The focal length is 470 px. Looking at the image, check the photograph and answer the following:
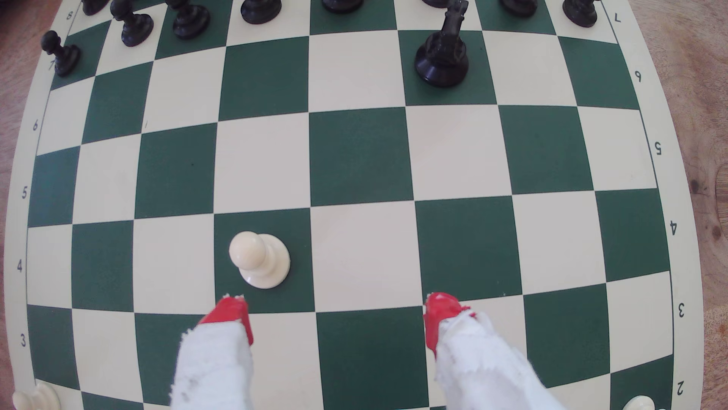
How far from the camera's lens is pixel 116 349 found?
0.506 feet

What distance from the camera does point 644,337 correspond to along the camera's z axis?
162mm

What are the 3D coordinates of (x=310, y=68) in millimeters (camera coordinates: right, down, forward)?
(-29, -60, 183)

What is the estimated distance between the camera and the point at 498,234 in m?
0.170

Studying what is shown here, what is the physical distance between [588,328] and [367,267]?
9.0 centimetres

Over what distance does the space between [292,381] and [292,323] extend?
2.2 centimetres

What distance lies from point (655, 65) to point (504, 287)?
147mm

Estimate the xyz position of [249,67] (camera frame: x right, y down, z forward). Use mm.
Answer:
(-56, -62, 183)

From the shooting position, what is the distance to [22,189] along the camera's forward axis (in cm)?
16.8

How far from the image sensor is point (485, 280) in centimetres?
16.6

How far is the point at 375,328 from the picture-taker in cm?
16.1

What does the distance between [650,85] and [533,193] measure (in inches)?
3.79

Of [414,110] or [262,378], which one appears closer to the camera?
[262,378]

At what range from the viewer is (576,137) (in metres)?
0.180

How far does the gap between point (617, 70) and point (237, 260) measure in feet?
0.611

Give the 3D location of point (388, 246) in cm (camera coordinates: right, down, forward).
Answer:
(0.2, 1.2, 16.8)

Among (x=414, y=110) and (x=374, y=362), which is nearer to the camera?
(x=374, y=362)

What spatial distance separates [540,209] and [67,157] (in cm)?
21.3

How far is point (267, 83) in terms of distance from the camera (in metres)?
0.181

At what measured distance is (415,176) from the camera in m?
0.174
